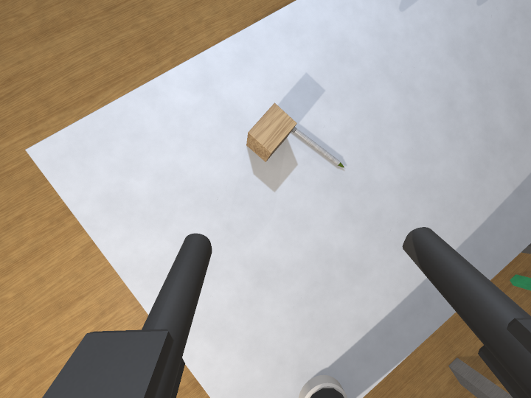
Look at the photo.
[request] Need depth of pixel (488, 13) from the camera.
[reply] About 44.9cm
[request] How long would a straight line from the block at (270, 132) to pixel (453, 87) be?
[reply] About 44.3cm
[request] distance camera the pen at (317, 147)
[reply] About 37.4cm
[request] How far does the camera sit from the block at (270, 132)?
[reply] About 30.5cm
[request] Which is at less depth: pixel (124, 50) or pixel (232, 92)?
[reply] Pixel (232, 92)
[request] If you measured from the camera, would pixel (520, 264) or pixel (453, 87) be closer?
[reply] Pixel (453, 87)
